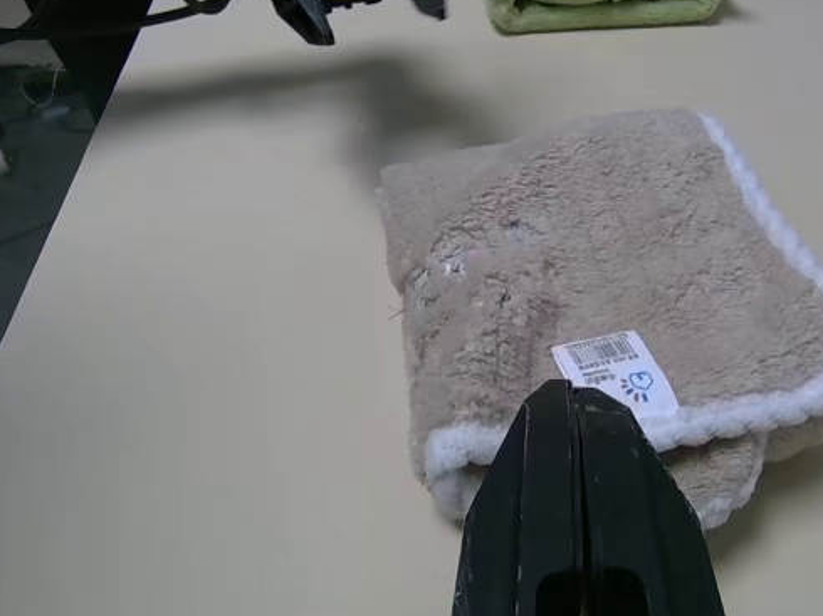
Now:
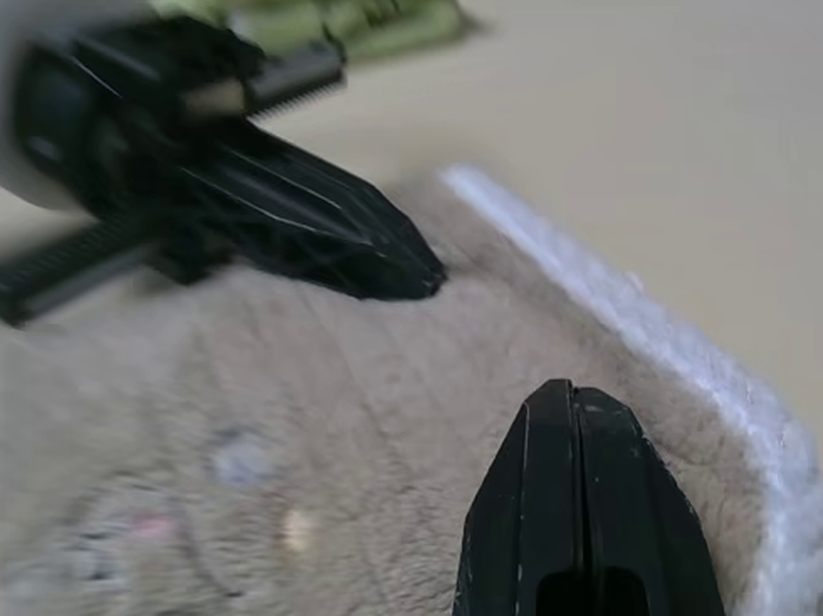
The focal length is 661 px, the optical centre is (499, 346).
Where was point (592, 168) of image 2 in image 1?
[787, 151]
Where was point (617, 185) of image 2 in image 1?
[802, 168]
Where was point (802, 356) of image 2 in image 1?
out of view
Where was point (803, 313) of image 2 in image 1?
out of view
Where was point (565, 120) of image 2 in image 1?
[780, 109]
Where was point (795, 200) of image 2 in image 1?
out of view
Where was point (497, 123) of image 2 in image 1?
[725, 100]
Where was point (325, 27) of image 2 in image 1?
out of view
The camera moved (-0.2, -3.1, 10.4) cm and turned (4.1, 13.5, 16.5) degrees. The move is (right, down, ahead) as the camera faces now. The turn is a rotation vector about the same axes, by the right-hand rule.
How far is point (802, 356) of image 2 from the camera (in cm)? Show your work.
Match in image 1: out of view, so can't triangulate
Depth by eye ≈ 18.3 cm
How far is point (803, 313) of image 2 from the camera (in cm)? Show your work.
Match in image 1: out of view, so can't triangulate
Depth by eye ≈ 19.7 cm
